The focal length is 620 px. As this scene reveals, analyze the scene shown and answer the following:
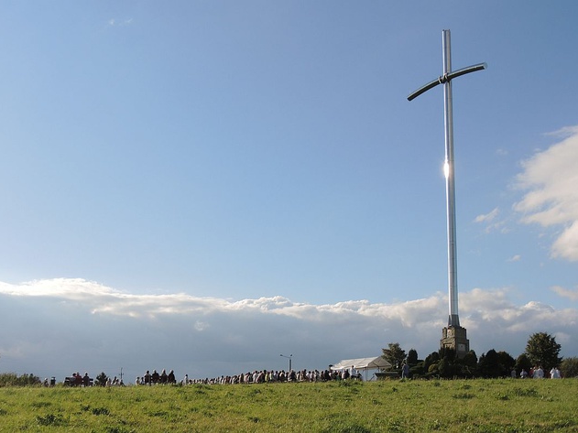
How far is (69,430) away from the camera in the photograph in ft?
81.1

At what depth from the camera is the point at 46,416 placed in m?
27.0

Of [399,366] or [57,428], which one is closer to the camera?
[57,428]

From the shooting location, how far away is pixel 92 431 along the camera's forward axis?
2484cm

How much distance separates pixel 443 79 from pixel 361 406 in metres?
46.6

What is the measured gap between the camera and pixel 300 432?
968 inches

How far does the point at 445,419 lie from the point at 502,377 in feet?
79.8

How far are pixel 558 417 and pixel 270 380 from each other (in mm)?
30185

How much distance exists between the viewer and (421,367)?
52.8 meters

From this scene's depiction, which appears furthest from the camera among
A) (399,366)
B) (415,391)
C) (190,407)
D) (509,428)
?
(399,366)

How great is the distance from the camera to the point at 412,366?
54298 mm

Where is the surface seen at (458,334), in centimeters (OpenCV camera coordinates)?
(1516, 1058, 5631)

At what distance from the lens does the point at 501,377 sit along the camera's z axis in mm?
48366

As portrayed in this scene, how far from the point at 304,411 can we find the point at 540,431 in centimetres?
1017

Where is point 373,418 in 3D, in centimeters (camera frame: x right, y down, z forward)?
(362, 871, 2697)

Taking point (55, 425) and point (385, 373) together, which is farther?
point (385, 373)

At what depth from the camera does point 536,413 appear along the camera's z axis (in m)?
27.3

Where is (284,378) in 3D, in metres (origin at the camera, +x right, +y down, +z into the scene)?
(-0.39, 13.66, 52.66)

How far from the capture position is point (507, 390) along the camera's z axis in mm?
34698

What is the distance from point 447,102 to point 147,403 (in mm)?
47983

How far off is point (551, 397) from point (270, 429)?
1544 centimetres

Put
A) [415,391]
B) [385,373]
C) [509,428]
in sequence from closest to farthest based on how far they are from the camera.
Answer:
[509,428] < [415,391] < [385,373]

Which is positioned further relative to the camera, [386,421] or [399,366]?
[399,366]
